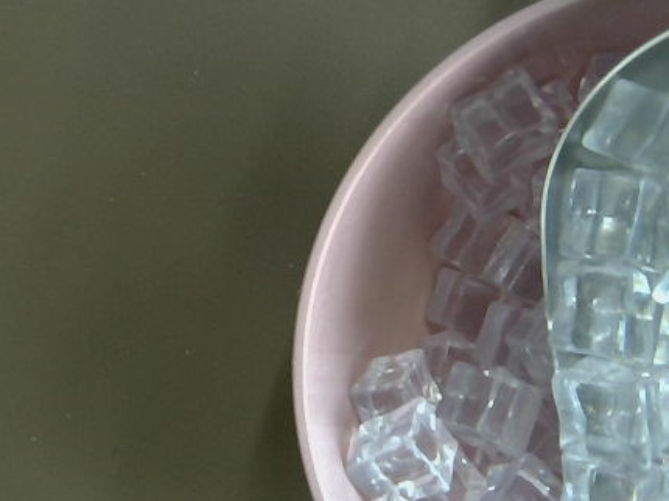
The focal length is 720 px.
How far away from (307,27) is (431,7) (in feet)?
0.160

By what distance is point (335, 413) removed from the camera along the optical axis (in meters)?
0.215

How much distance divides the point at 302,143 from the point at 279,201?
2.4 centimetres

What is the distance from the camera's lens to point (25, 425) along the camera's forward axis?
0.287 meters

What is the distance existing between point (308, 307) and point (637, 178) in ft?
0.301

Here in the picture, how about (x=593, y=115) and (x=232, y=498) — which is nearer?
(x=593, y=115)

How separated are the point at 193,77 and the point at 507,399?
0.169 m

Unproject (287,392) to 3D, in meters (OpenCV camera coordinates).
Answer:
(-0.019, 0.056, 0.284)

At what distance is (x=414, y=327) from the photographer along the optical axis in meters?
0.266

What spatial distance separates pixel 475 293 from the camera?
0.814ft

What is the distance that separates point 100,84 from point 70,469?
0.156 meters

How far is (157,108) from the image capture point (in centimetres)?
28.4

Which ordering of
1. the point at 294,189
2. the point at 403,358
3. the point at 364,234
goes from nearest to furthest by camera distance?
the point at 364,234 < the point at 403,358 < the point at 294,189

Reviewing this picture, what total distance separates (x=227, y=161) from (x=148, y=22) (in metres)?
0.064

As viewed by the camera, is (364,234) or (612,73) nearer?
(612,73)

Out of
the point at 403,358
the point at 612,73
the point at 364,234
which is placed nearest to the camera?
the point at 612,73

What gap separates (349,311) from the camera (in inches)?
8.79

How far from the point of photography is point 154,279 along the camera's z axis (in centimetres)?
28.5

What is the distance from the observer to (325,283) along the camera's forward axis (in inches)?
7.57

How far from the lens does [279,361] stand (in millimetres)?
284

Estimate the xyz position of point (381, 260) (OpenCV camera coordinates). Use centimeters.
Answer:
(1.6, 0.3, 23.9)

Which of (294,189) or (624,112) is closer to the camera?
(624,112)

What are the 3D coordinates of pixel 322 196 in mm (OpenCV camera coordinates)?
(-5, -21, 282)
